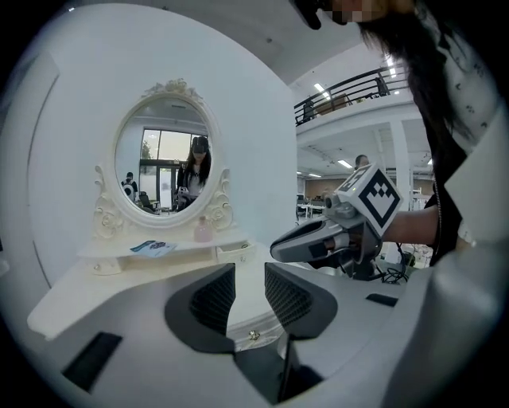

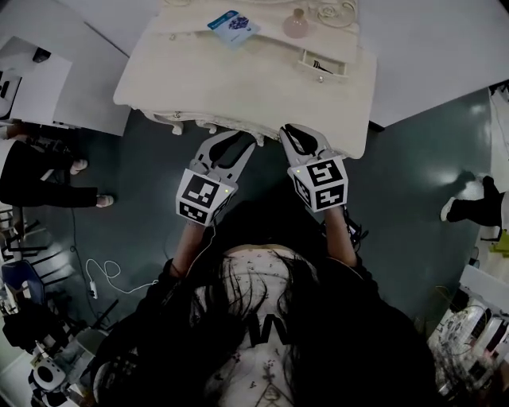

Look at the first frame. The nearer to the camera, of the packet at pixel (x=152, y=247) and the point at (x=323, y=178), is the packet at pixel (x=152, y=247).
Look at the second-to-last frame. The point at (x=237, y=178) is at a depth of 0.65 m.
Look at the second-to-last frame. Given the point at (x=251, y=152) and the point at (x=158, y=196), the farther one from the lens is the point at (x=251, y=152).
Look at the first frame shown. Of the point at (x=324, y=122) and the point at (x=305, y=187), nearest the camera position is the point at (x=324, y=122).
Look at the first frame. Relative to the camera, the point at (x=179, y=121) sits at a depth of 0.46 m.
